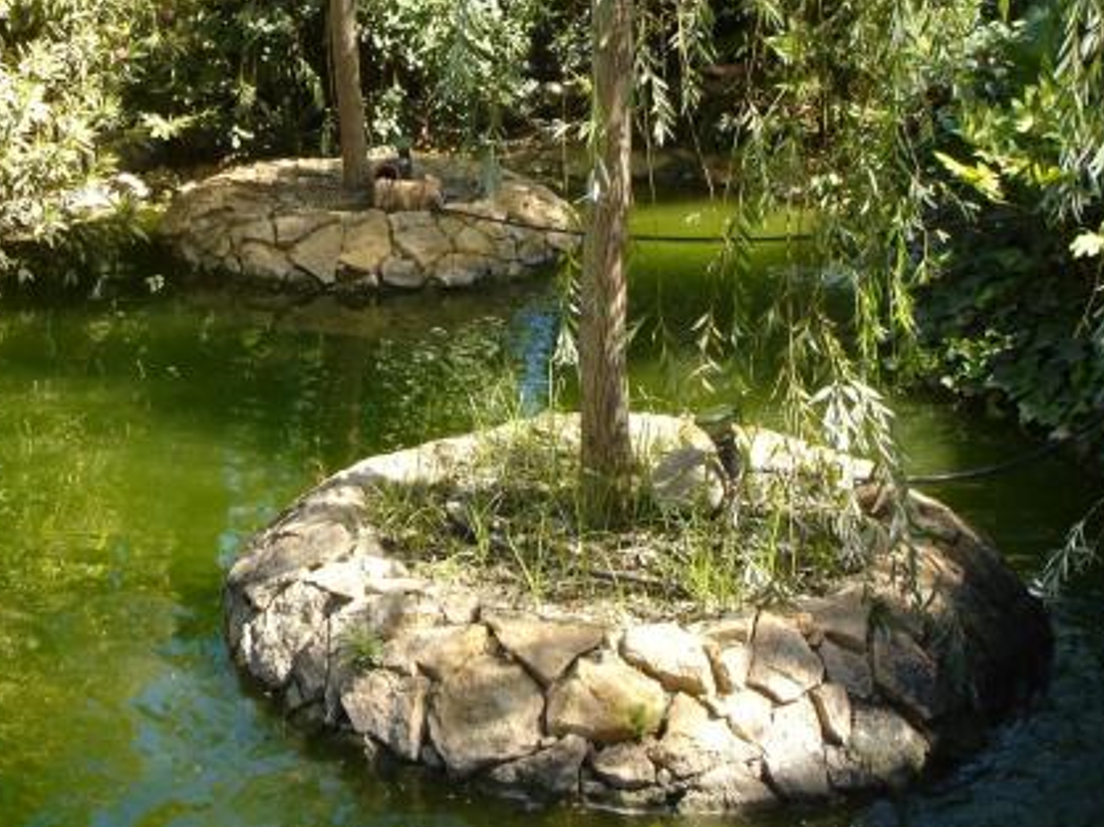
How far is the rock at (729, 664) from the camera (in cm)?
489.5
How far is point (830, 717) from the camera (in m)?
4.875
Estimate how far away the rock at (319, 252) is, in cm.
1029.7
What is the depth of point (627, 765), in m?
4.766
